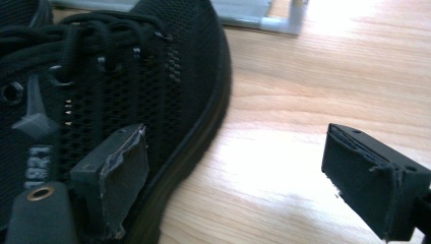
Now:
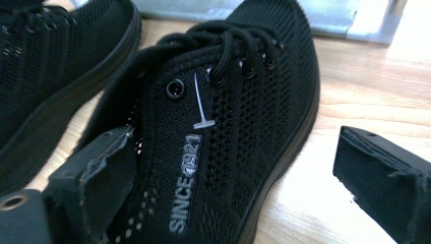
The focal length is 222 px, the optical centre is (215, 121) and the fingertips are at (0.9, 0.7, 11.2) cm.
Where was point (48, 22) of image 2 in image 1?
out of view
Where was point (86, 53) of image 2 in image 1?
out of view
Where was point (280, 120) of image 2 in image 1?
[168, 118]
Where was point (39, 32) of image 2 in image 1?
out of view
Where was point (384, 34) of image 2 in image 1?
[292, 24]
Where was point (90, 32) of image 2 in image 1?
out of view
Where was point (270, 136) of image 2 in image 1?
[154, 137]
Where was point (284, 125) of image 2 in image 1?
[174, 124]
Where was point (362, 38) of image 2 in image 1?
[274, 28]
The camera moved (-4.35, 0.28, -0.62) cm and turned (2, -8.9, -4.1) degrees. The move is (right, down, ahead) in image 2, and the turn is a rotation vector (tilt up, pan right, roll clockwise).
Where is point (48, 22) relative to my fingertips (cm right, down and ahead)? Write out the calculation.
Match in image 1: out of view, so can't triangulate
Depth ≈ 22.1 cm
Right of the camera ≈ -16.8 cm
Down from the camera ≈ -10.0 cm
From the fingertips = (right, down, depth) − fingertips = (-16.8, -10.0, 22.1) − (0.9, 0.7, 11.2) = (-17.7, -10.7, 10.9) cm
Between the fingers? no
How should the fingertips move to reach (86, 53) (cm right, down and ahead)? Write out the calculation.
Match in image 1: out of view, so can't triangulate
Depth ≈ 24.7 cm
Right of the camera = (x − centre x) × depth ÷ focal length = (86 − 215) × 24.7 ÷ 222 = -14.4 cm
Down from the camera = (y − centre y) × depth ÷ focal length = (53 − 121) × 24.7 ÷ 222 = -7.6 cm
From the fingertips = (right, down, depth) − fingertips = (-14.4, -7.6, 24.7) − (0.9, 0.7, 11.2) = (-15.3, -8.3, 13.5) cm
Between the fingers? no
